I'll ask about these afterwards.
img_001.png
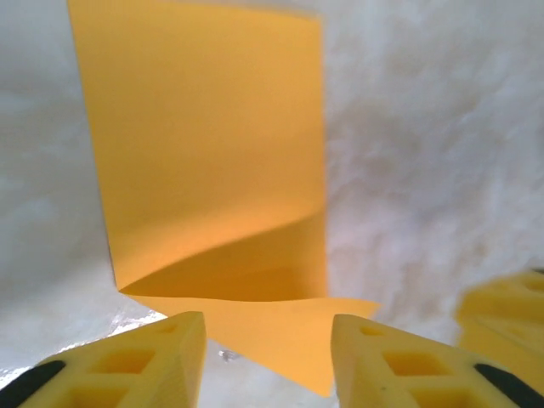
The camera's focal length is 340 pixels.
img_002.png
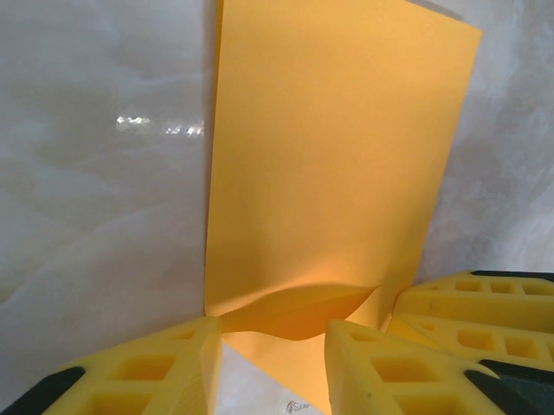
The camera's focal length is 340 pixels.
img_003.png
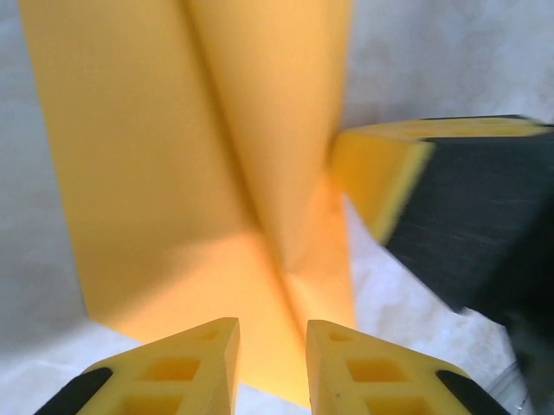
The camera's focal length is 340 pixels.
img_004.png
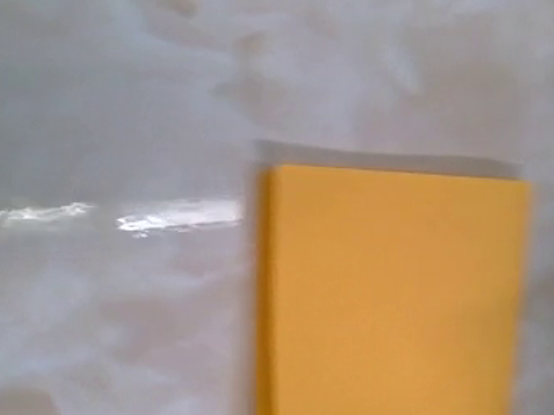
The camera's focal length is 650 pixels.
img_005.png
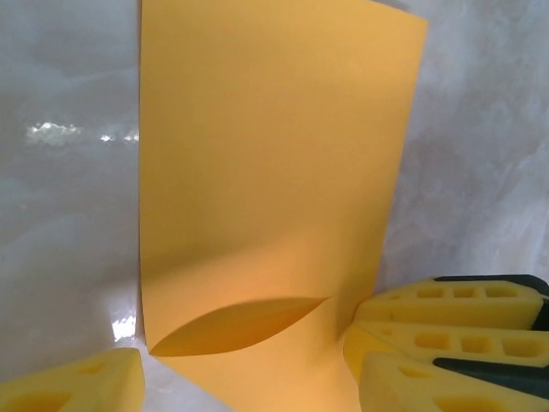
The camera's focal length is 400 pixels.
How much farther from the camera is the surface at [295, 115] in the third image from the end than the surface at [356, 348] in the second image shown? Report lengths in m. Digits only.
0.036
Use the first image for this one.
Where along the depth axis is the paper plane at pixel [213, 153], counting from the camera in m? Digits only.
0.128
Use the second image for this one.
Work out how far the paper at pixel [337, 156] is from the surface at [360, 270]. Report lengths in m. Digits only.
0.047
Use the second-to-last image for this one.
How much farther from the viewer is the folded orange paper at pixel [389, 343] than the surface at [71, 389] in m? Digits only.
0.045
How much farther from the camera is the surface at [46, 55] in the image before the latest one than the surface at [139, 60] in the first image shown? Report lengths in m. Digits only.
0.025
